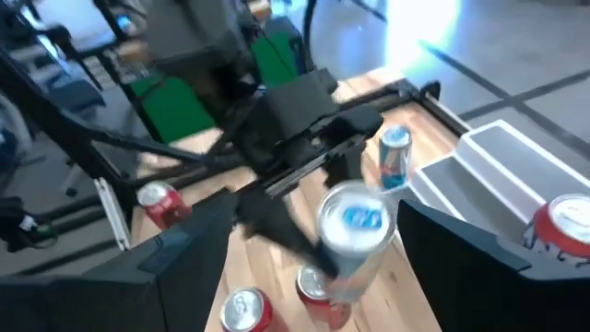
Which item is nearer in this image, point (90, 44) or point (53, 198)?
point (90, 44)

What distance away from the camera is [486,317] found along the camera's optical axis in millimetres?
67

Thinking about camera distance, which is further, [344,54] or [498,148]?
[344,54]

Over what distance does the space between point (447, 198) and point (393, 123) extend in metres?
0.292

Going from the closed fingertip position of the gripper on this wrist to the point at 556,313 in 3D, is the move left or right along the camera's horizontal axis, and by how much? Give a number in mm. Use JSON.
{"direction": "right", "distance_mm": 34}

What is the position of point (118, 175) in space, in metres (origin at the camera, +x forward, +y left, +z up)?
(0.640, 0.375, -0.024)

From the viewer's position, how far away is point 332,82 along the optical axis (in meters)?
0.207

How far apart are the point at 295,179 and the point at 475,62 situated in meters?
2.465

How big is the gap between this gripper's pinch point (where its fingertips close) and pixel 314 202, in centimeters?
49.4

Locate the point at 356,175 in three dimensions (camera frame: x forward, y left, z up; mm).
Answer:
(251, -52, -9)

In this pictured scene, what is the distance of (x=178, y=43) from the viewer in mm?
185

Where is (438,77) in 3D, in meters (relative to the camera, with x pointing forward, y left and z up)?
(2.152, -1.038, 0.628)

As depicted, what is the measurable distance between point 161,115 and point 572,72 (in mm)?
2516

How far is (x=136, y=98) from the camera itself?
1.539m

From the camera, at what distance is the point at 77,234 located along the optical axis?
67.7cm

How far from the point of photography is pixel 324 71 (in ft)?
0.674

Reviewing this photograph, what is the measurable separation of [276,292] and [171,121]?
1401 millimetres

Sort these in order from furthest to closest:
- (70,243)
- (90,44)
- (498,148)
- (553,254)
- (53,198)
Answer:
1. (53,198)
2. (90,44)
3. (70,243)
4. (498,148)
5. (553,254)

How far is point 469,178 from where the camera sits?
1.552ft

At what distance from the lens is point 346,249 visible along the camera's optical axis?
7.28 inches

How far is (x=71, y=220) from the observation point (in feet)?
2.275

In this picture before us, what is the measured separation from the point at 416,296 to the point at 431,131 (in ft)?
1.209

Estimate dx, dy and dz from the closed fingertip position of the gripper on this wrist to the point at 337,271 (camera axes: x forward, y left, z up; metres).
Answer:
(0.104, -0.021, -0.057)

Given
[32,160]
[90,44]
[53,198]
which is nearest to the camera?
[90,44]

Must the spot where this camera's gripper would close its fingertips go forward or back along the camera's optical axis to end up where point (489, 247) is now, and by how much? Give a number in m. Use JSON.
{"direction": "back", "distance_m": 0.040}

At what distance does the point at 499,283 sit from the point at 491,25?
311.8 cm

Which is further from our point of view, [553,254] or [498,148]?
[498,148]
